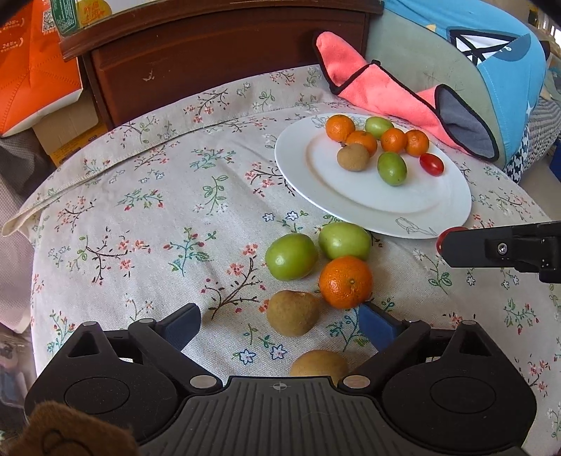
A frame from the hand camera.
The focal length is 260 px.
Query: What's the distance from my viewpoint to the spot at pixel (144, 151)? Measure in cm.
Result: From the viewpoint of this photo, the spot at pixel (144, 151) is 27.8 cm away.
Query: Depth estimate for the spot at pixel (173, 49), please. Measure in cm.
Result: Measured from the camera, the spot at pixel (173, 49) is 23.7 cm away.
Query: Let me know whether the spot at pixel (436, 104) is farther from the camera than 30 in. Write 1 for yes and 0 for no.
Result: 0
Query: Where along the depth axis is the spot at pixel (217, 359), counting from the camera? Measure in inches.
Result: Looking through the camera, the spot at pixel (217, 359) is about 5.6 in away.
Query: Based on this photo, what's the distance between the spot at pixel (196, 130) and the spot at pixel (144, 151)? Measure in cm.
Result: The distance separating the spot at pixel (196, 130) and the spot at pixel (144, 151) is roughly 7.1 cm.
